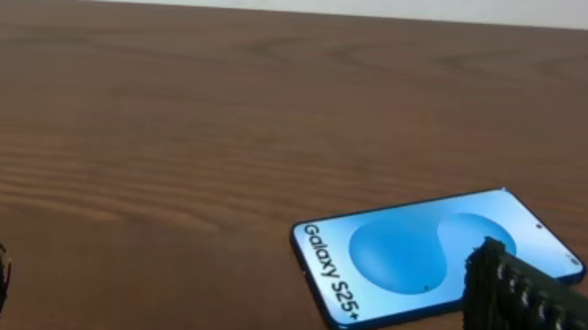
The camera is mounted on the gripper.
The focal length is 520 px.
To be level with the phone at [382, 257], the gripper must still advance 6 in.
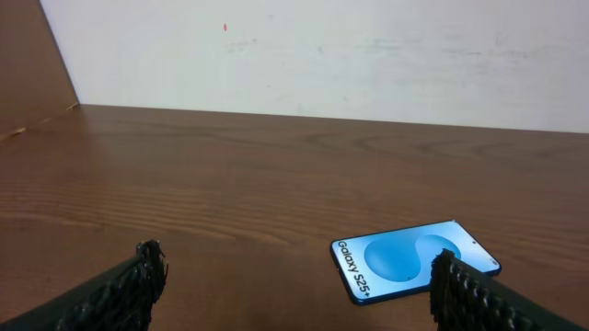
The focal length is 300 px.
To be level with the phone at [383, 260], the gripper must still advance 6 in.
